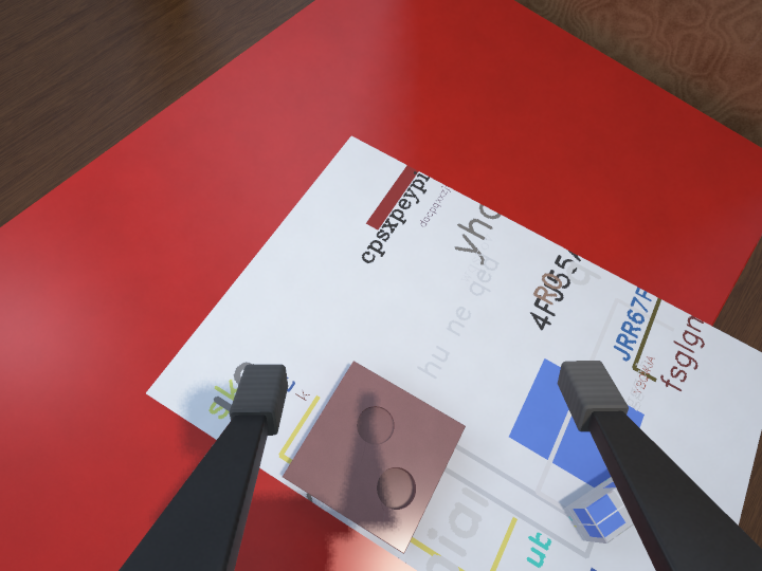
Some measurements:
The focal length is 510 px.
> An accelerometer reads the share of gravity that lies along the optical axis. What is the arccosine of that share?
24°.
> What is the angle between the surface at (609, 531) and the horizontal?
1°.
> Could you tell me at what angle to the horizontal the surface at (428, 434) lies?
0°.
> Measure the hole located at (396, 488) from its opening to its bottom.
1.0 cm.
